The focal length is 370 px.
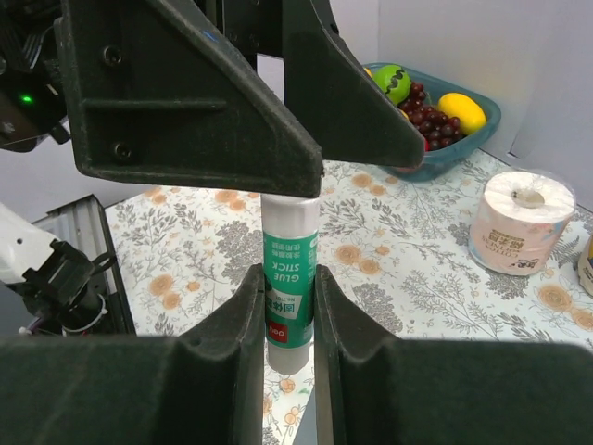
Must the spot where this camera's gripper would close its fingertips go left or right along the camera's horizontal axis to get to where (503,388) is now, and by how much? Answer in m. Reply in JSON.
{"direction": "right", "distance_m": 0.019}

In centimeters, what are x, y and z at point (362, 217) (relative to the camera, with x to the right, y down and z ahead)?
(11.4, -1.6, 63.3)

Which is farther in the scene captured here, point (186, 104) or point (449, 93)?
point (449, 93)

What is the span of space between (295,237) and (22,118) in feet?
0.647

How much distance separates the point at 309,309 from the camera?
9.9cm

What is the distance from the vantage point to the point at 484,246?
511mm

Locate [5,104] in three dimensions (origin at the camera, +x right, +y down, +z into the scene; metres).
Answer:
(-0.166, -0.069, 0.204)

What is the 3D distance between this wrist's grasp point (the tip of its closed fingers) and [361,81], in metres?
0.089

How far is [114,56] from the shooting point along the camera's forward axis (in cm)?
11.5

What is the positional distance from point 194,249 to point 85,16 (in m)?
0.545

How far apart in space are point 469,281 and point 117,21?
52.8 centimetres

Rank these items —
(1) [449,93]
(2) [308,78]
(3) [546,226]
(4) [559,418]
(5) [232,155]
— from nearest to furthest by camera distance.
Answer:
(4) [559,418] < (5) [232,155] < (2) [308,78] < (3) [546,226] < (1) [449,93]

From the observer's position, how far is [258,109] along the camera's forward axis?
0.322 feet

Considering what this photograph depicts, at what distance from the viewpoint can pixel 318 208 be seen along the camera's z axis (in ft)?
0.393

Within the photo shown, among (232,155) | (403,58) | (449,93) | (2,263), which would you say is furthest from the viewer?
(403,58)

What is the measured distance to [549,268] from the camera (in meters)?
0.519

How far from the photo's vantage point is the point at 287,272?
0.406 ft

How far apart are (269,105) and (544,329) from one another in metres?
0.512

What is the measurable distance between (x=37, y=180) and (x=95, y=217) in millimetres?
124

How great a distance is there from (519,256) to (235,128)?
49.9cm

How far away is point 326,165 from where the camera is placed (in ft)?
2.445

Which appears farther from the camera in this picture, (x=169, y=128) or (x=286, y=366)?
(x=286, y=366)

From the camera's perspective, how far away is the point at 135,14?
110 millimetres

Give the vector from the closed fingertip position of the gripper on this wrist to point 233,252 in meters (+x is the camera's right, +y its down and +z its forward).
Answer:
(-0.106, 0.025, 0.464)

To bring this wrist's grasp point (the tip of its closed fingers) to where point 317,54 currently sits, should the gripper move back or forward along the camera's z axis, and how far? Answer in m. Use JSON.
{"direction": "forward", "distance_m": 0.019}

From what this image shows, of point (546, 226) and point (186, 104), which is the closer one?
point (186, 104)

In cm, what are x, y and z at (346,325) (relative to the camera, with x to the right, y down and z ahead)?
(1.2, 2.4, 8.7)
